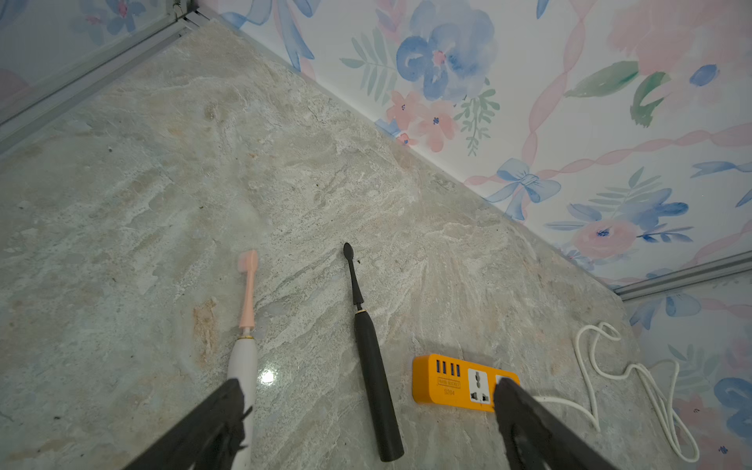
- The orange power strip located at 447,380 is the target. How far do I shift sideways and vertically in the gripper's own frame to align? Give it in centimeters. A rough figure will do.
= right 9; down 19
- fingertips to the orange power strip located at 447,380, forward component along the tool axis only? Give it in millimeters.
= 141
